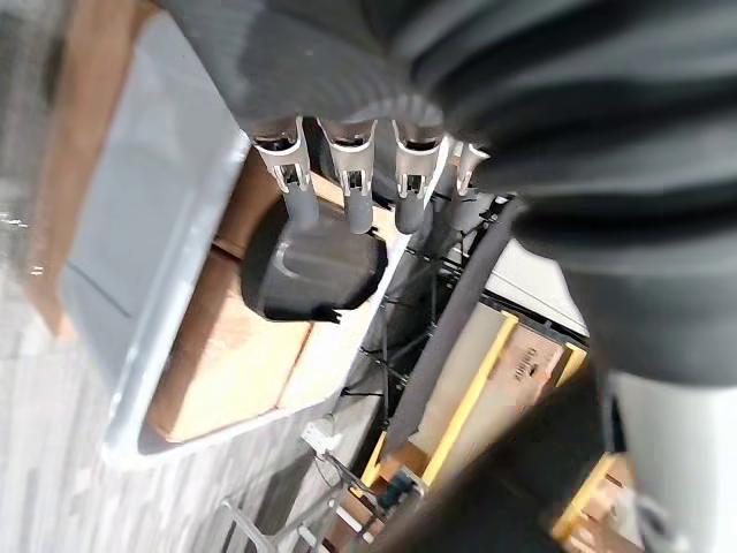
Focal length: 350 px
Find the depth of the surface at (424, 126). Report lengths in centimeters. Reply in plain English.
The surface at (424, 126) appears at a camera distance of 9.6 cm.
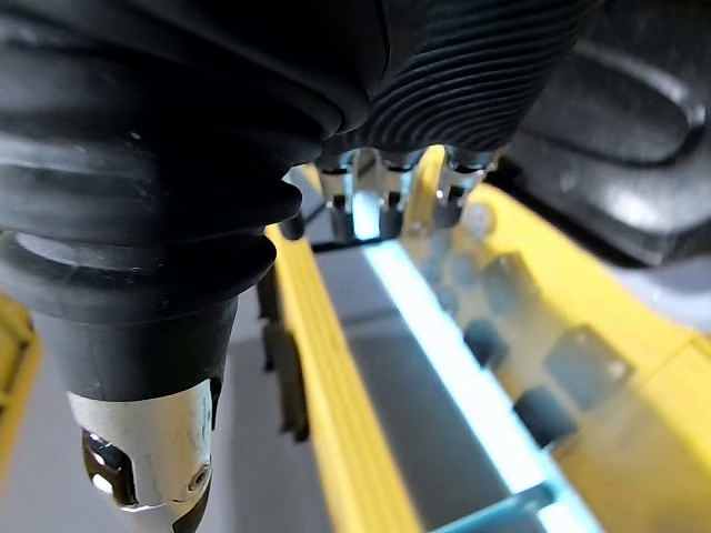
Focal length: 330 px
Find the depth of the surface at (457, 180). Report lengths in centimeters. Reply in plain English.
The surface at (457, 180) appears at a camera distance of 15.4 cm.
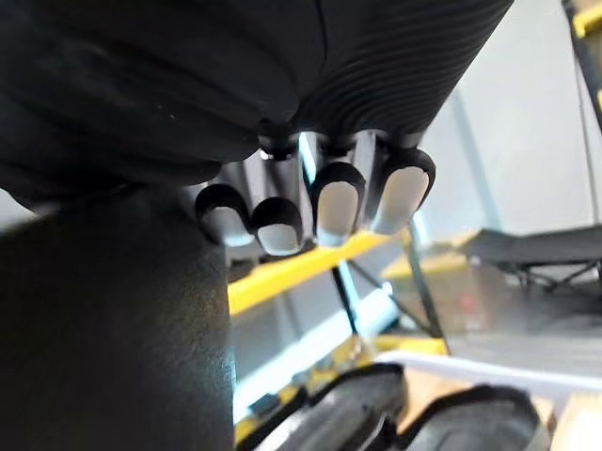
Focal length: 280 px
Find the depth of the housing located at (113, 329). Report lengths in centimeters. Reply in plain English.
The housing located at (113, 329) appears at a camera distance of 5.1 cm.
